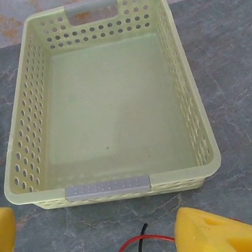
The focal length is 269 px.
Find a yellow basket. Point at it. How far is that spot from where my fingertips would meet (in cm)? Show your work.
Where the fingertips would meet: pixel (95, 220), depth ≈ 9.3 cm
Yellow basket: pixel (109, 108), depth ≈ 38.7 cm
Forward = object depth - fingertip depth = 38.7 - 9.3 = 29.4 cm
Right of the fingertips ≈ 2.1 cm
Down from the fingertips ≈ -5.1 cm
Total distance = sqrt(forward^2 + right^2 + down^2) = sqrt(29.4^2 + 2.1^2 + (-5.1)^2) = 29.9 cm
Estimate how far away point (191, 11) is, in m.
0.456
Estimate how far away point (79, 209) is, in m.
0.325
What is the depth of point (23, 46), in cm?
38.0
